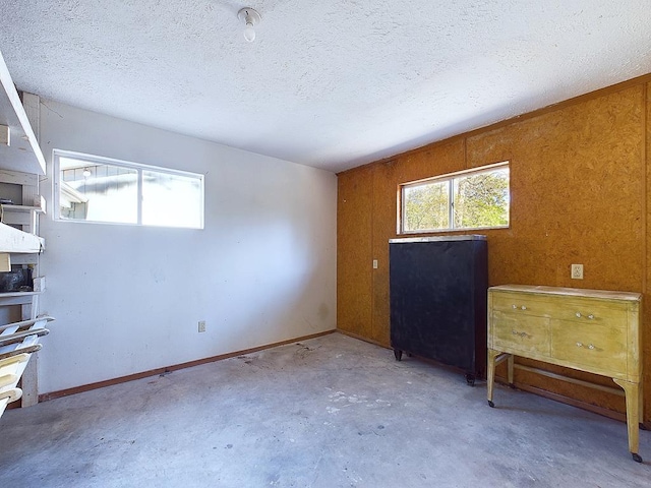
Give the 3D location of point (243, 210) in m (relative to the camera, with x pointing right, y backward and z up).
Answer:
(-1.01, -3.56, 0.41)

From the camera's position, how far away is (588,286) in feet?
7.38

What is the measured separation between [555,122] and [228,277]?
3.53m

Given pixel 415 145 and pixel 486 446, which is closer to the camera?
pixel 486 446

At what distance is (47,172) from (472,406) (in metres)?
3.97

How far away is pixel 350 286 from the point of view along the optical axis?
4.33 metres

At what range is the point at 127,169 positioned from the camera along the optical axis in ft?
9.39

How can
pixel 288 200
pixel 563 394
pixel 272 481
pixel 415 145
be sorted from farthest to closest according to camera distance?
pixel 288 200 → pixel 415 145 → pixel 563 394 → pixel 272 481

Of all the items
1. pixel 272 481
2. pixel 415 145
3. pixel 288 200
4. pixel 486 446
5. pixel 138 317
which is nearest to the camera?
pixel 272 481

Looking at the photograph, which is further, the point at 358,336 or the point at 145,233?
the point at 358,336

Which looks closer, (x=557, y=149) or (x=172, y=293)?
(x=557, y=149)

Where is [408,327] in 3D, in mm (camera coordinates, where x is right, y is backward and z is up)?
(897, -3131, -908)

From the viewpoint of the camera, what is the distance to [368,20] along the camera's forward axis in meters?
1.53

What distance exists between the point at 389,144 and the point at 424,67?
1.43 metres

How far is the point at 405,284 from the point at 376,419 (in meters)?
1.44

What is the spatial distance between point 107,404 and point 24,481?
800 mm

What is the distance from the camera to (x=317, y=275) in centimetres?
433

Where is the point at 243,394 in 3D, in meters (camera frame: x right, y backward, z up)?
(-0.70, -2.49, -1.30)

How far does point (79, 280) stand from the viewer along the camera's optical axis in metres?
2.53

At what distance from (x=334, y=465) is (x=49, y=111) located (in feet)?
11.2

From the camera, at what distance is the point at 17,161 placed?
1.66 m

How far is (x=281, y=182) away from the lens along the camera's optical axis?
12.9 feet

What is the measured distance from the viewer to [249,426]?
2.04 m
